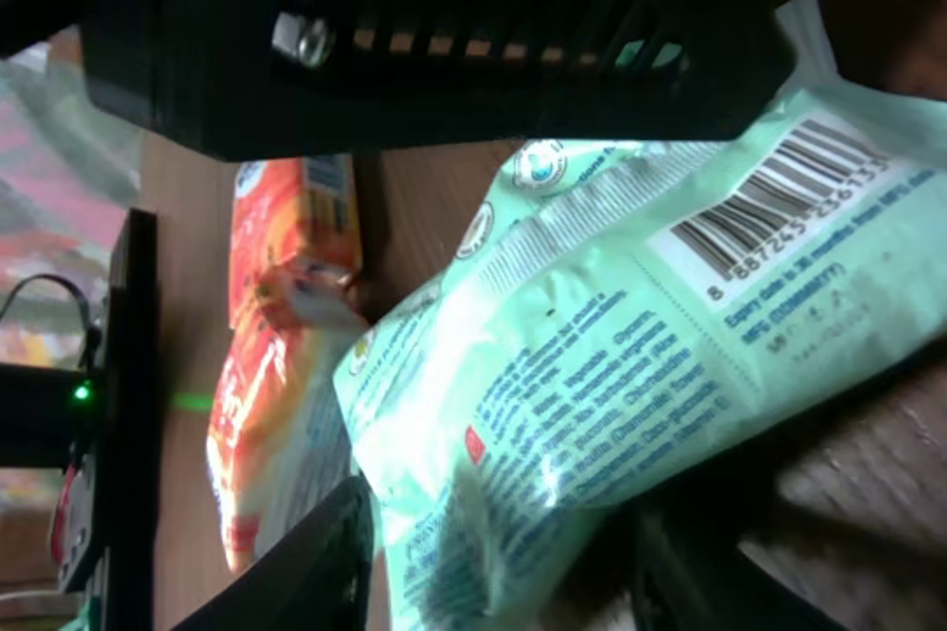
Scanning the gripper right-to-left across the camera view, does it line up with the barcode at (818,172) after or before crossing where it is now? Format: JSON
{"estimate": "before"}
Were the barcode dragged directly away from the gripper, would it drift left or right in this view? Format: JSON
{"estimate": "right"}
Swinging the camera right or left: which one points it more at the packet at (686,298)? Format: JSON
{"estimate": "right"}
